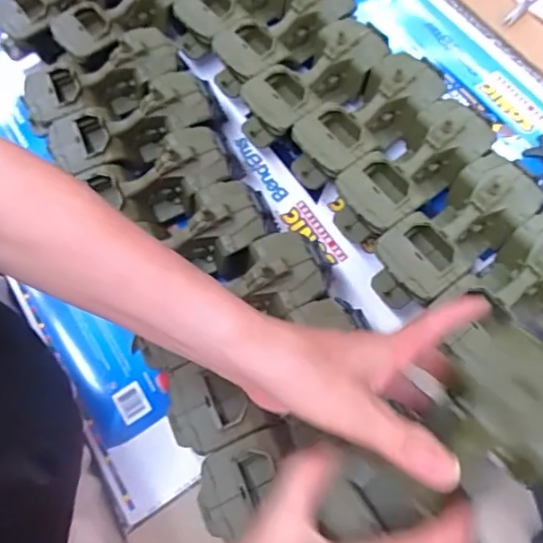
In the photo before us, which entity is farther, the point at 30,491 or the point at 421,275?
the point at 421,275

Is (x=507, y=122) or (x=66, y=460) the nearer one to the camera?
(x=66, y=460)

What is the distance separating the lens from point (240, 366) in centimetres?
29.0

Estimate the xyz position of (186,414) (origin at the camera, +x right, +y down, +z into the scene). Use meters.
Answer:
(-0.071, 0.121, 0.490)

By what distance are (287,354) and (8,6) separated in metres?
0.62

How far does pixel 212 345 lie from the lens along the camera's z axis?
295 millimetres

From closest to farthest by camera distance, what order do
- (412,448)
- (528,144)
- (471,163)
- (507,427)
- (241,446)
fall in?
1. (412,448)
2. (507,427)
3. (241,446)
4. (471,163)
5. (528,144)

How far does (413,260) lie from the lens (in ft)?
1.67

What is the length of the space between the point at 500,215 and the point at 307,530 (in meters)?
0.35

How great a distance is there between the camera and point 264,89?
59.4 centimetres

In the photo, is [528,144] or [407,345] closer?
[407,345]

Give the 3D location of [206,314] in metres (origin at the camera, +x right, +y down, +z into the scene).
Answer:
(-0.033, 0.022, 0.297)

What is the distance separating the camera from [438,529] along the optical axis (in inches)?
11.42

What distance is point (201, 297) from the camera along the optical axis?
0.993ft

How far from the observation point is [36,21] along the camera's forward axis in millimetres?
660

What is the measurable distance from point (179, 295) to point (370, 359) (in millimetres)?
108

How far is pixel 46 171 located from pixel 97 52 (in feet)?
1.23

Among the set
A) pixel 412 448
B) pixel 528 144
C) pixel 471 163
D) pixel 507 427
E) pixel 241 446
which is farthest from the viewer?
pixel 528 144

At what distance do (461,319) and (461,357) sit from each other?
0.02 meters

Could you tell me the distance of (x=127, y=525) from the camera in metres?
0.52

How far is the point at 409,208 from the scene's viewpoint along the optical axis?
530 mm

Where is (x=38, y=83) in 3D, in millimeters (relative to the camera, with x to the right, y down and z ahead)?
(-260, -212, 632)

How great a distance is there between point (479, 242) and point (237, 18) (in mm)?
379
